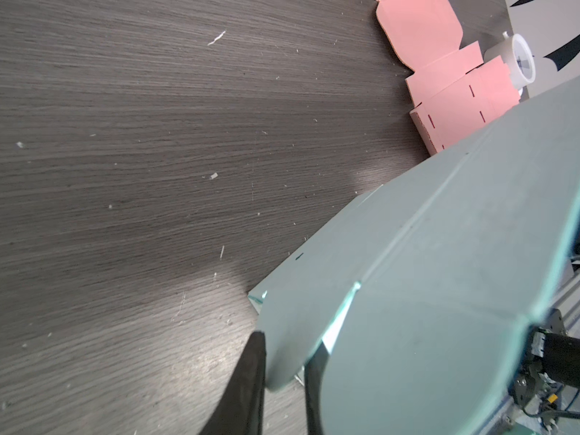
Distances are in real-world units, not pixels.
- distance between point (172,367) and point (53,171): 143 mm
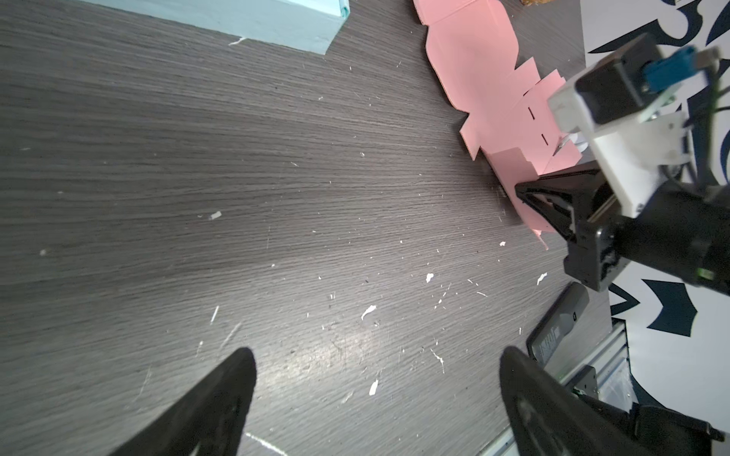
- distance between point (535,397) and point (275,374): 162 mm
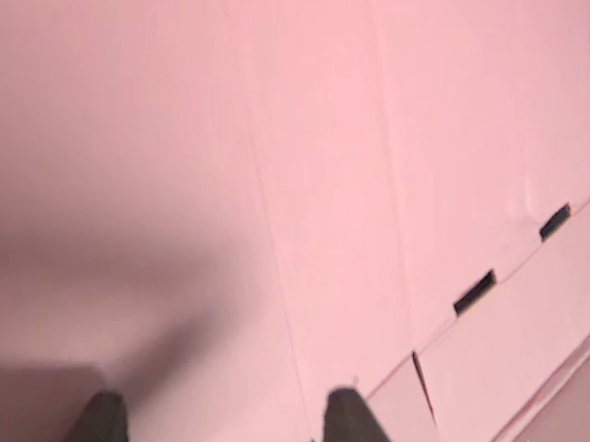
- distance between point (548,279) and point (335,166): 117 mm
